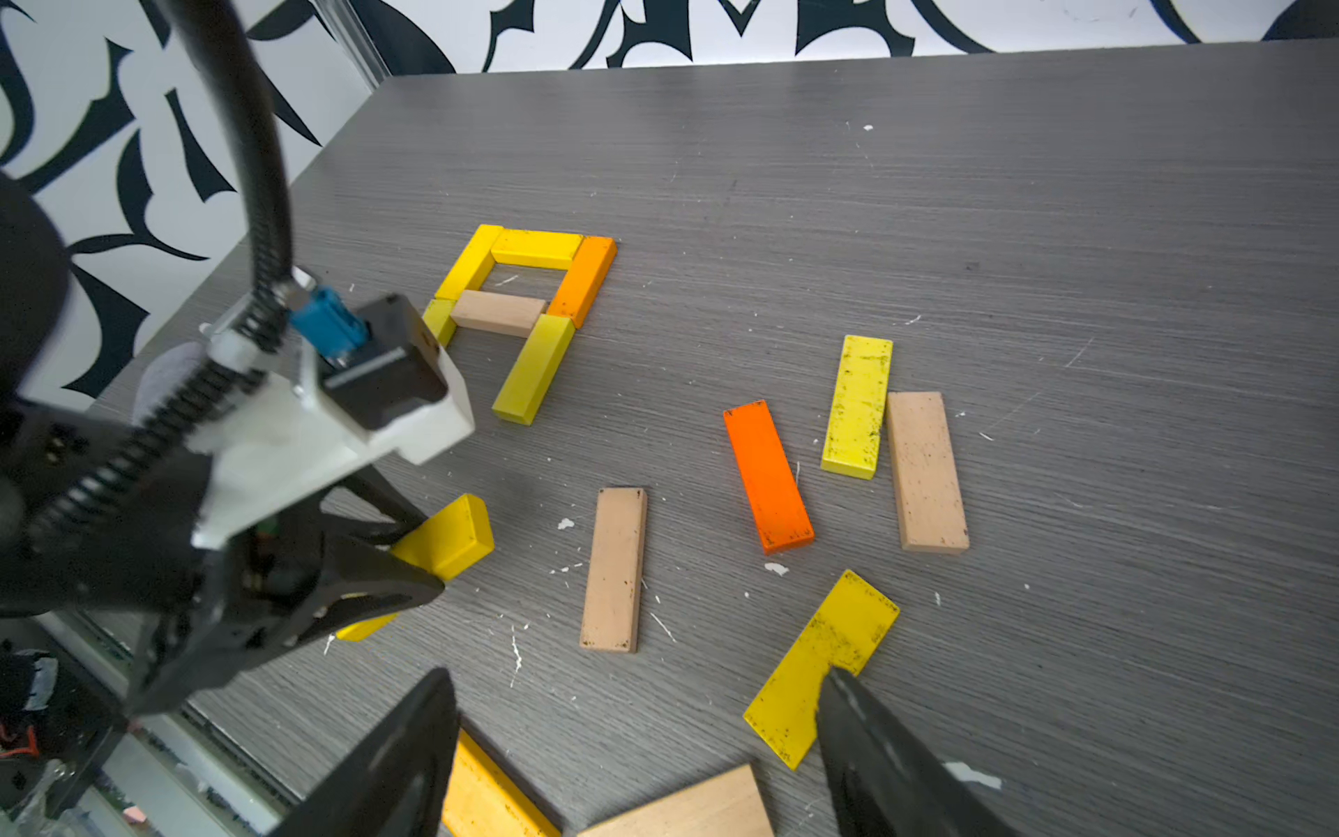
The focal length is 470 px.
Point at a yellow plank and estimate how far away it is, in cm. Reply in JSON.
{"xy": [518, 402], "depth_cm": 34.9}
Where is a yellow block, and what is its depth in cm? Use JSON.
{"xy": [853, 620], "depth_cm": 23.4}
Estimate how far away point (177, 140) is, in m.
0.600
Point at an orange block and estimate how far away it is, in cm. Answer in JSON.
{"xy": [760, 455], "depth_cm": 28.3}
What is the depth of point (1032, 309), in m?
0.298
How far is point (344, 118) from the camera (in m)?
0.761
